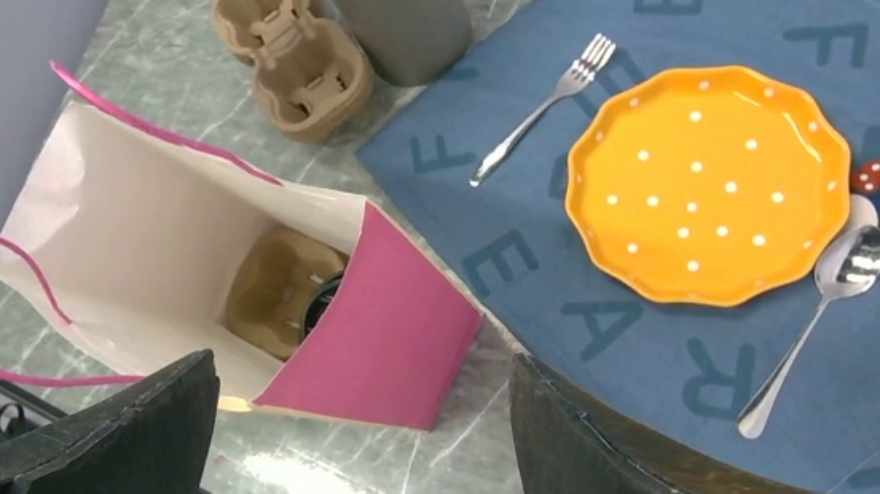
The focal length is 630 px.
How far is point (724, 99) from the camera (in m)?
0.495
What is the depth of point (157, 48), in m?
0.748
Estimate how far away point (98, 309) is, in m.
0.398
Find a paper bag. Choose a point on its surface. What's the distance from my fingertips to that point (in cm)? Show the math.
Where the fingertips would meet: pixel (359, 371), depth: about 14.9 cm
Paper bag: pixel (137, 217), depth: about 43.3 cm
Forward = object depth - fingertip depth = 43.3 - 14.9 = 28.4 cm
Right of the fingertips: about -16.4 cm
Down from the fingertips: about -7.1 cm
Straight-line distance = sqrt(forward^2 + right^2 + down^2) = sqrt(28.4^2 + (-16.4)^2 + (-7.1)^2) = 33.6 cm
